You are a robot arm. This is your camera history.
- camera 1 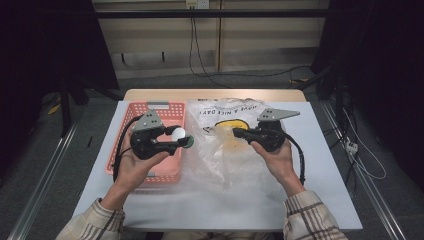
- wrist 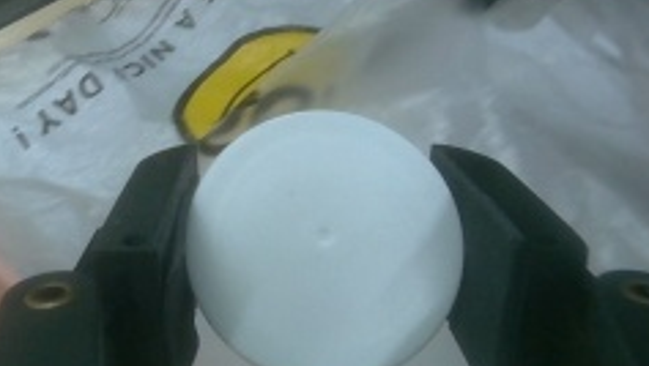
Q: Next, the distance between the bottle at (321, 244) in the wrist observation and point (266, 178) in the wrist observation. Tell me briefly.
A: 0.4 inches or so.
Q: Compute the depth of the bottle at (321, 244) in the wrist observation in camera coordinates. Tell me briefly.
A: It's 2.9 inches away.
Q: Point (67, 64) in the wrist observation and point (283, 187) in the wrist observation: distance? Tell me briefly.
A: 11.8 inches
